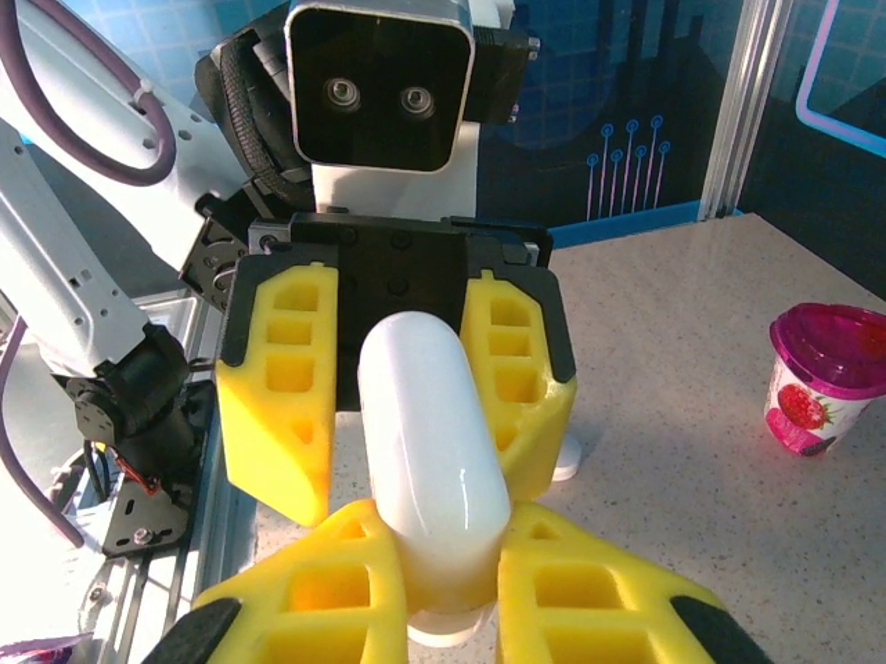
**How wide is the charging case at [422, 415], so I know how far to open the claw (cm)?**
roughly 2.1 centimetres

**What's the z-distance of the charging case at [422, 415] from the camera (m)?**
About 0.091 metres.

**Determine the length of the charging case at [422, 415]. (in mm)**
Around 58 millimetres, longest side.

